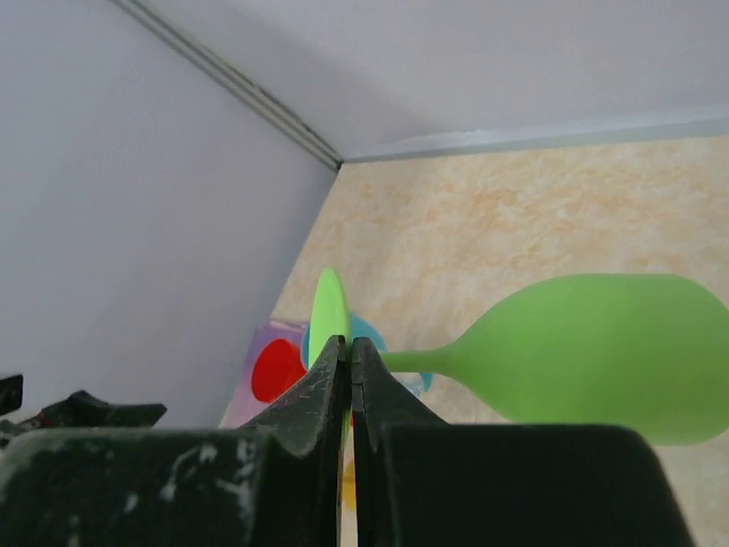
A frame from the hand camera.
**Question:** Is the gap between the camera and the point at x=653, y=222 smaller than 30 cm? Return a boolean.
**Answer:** False

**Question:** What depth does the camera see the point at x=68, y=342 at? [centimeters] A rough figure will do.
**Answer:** 78 cm

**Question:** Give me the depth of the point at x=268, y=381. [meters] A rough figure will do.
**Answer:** 0.60 m

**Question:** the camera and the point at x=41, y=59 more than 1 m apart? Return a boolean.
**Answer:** False

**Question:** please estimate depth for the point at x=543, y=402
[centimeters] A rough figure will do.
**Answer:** 17 cm

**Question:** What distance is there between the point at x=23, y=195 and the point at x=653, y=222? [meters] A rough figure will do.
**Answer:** 0.90 m

